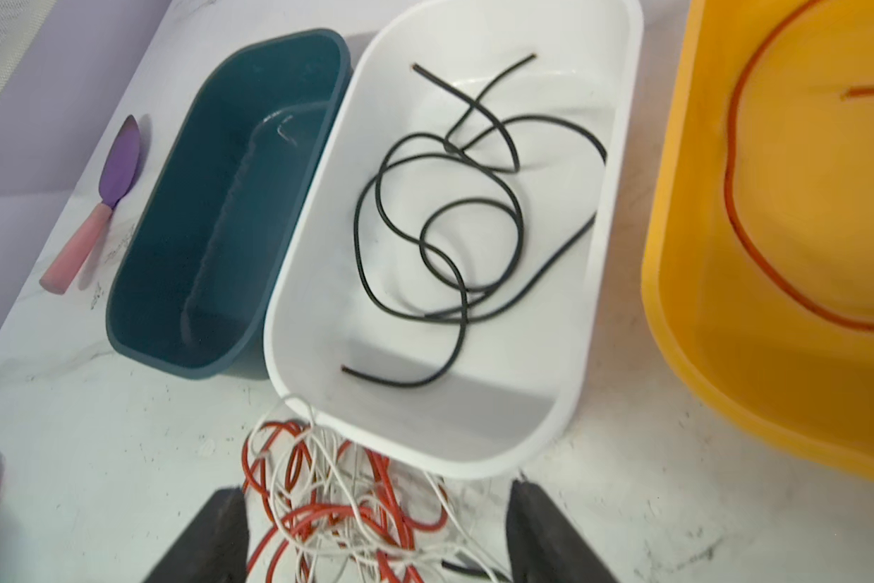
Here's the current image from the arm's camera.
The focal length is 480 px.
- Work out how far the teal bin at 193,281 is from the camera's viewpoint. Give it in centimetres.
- about 39.9 centimeters
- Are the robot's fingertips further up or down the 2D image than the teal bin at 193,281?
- down
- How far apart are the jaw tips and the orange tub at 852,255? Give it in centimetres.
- about 22.6 centimeters
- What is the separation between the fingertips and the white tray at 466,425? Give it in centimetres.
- about 16.1 centimeters
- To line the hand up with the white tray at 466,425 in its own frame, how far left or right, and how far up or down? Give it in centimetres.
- right by 5.1 centimeters, down by 10.2 centimeters
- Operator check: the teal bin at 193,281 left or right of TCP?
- left
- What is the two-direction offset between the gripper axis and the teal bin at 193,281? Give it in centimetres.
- left by 14.5 centimeters, down by 12.3 centimeters
